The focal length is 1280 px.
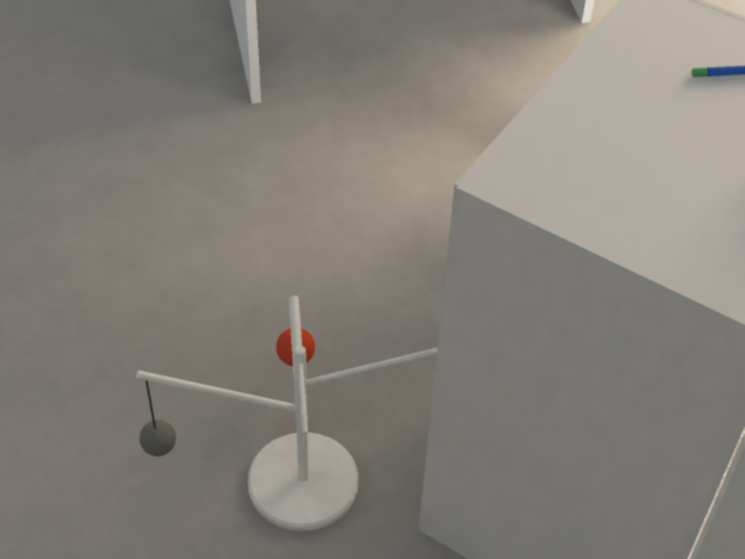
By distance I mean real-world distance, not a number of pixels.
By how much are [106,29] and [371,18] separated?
0.424 m

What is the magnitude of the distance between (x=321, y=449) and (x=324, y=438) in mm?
16

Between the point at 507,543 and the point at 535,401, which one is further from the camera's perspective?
the point at 507,543

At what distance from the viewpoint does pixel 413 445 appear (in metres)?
1.531

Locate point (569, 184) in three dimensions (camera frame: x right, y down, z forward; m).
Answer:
(0.161, -0.077, 1.046)

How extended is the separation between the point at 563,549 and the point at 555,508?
0.214 feet

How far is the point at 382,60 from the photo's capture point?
2001mm

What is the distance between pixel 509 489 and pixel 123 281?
650 millimetres

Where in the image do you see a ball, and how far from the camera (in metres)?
[157,438], 1.376 metres

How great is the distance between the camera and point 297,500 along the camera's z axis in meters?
1.462

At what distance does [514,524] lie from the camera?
1329 mm

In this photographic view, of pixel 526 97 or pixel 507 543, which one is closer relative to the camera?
pixel 507 543

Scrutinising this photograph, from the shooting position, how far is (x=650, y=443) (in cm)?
110.9

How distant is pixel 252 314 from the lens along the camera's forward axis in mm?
1658

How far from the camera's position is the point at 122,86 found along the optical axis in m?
1.945

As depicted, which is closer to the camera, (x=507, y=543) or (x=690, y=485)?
(x=690, y=485)

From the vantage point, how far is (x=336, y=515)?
145.3 cm

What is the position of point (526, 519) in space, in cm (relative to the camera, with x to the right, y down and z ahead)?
(15.8, 24.6, 130.8)
